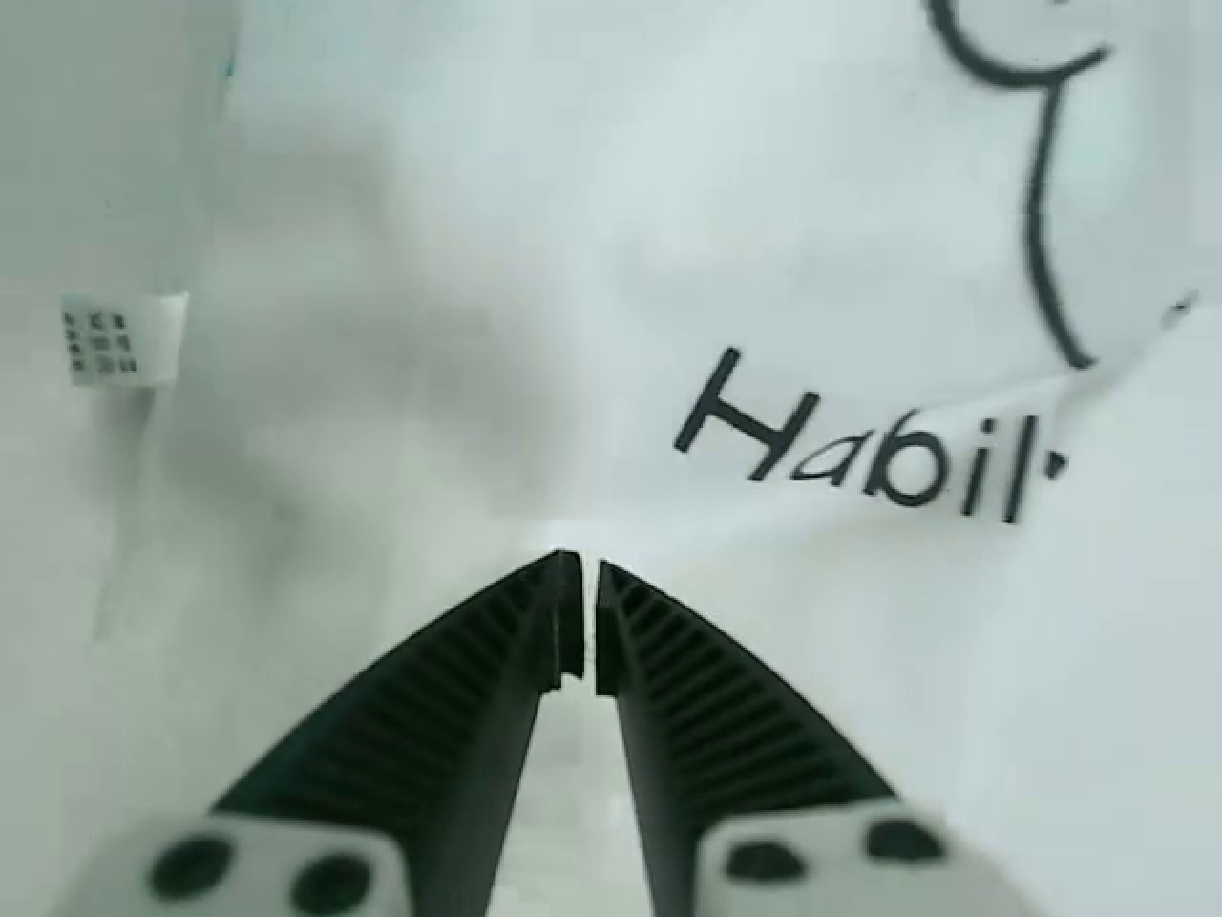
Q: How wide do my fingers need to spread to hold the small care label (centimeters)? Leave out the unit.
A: 2.1
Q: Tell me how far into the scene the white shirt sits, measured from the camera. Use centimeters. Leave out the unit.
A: 16.7
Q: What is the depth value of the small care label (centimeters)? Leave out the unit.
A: 16.3
